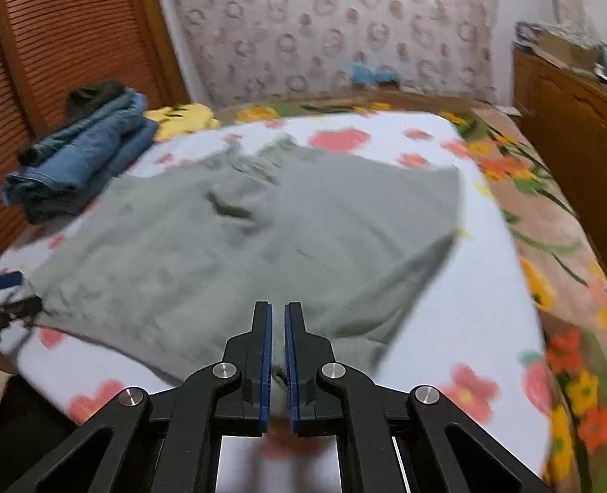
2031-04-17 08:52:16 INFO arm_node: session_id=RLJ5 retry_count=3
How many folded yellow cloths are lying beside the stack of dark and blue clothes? There is one folded yellow cloth beside the stack.
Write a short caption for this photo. Robot gripper over a grey-green garment
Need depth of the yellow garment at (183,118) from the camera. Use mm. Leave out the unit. 1151
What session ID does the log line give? RLJ5
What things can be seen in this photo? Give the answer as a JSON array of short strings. ["grey-green garment", "stack of folded jeans", "folded yellow cloth", "white surface with a red flower and strawberry print", "floral fabric", "patterned curtain", "wooden furniture", "black gripper"]
